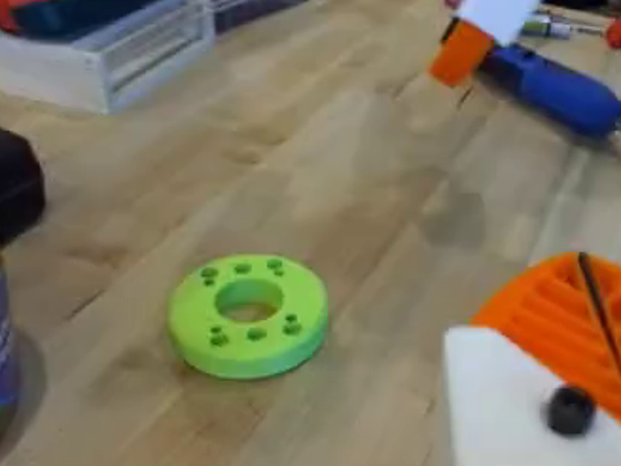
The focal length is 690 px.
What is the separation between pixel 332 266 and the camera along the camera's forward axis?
454mm

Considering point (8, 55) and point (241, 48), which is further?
point (241, 48)

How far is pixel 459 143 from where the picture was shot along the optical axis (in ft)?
1.940

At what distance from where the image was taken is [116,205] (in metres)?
0.510

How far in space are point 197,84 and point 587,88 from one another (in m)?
0.360

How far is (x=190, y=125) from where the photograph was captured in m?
0.608

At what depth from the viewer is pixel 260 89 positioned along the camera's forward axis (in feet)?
2.187

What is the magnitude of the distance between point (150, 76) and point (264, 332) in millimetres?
361

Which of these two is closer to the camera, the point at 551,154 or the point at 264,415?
the point at 264,415

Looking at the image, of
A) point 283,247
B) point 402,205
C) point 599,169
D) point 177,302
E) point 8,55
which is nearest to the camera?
point 177,302

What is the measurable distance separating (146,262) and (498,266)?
0.229 metres

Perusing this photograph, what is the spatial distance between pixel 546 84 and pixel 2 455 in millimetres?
513

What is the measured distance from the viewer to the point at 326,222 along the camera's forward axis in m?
0.495

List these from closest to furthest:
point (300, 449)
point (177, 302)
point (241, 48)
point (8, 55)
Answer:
1. point (300, 449)
2. point (177, 302)
3. point (8, 55)
4. point (241, 48)

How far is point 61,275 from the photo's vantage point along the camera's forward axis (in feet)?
1.469

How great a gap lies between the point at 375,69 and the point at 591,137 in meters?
0.233

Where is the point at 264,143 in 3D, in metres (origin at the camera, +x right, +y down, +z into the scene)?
(-0.037, -0.074, 0.586)

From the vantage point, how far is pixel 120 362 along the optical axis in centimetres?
38.7

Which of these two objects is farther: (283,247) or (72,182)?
(72,182)

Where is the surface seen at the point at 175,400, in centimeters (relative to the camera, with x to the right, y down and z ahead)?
(-6.8, 8.6, 36.5)

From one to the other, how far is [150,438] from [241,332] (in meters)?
0.068

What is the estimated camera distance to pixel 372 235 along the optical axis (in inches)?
18.97

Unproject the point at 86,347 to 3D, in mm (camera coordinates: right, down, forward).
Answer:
(-121, 63, 397)
